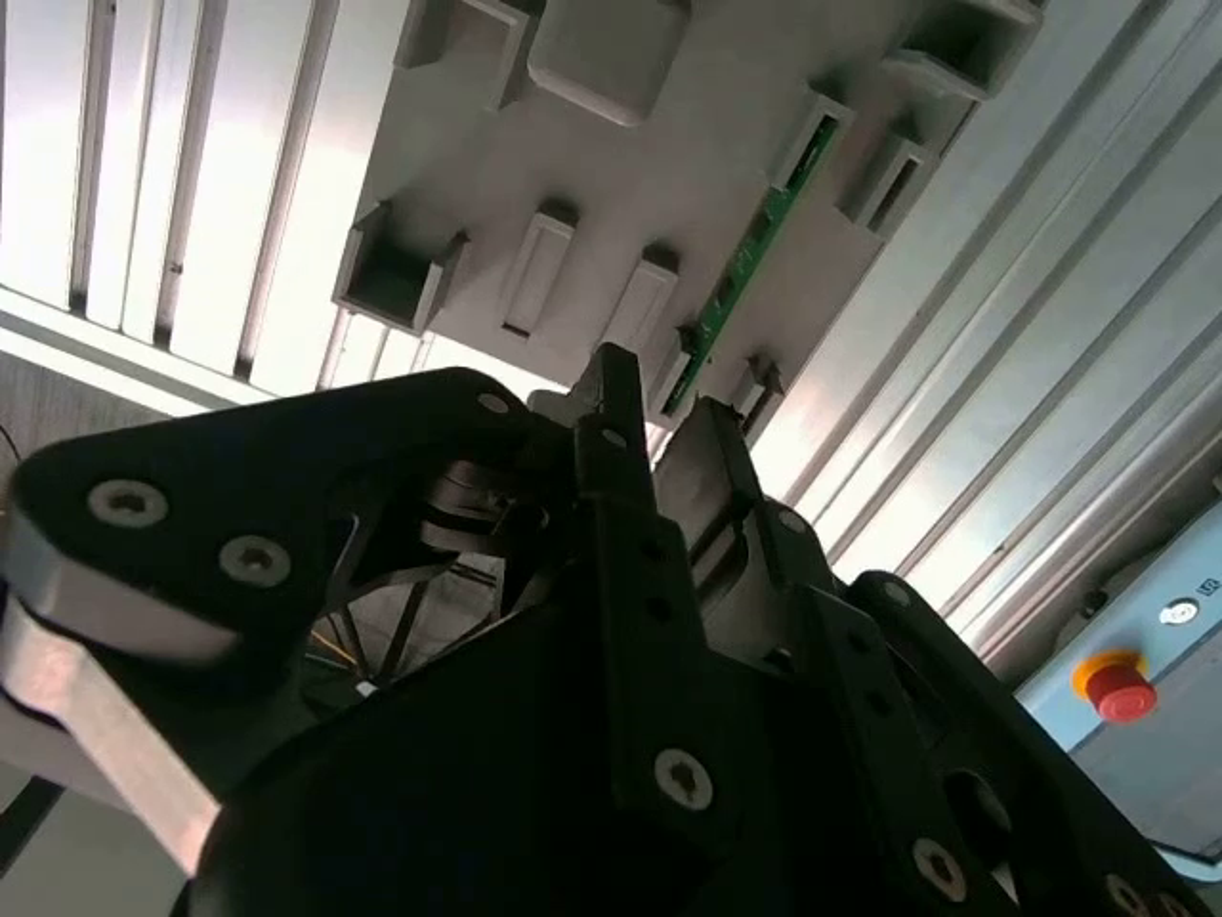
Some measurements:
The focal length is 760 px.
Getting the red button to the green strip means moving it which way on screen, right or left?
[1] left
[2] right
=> [1] left
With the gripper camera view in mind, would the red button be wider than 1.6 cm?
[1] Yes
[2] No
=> [1] Yes
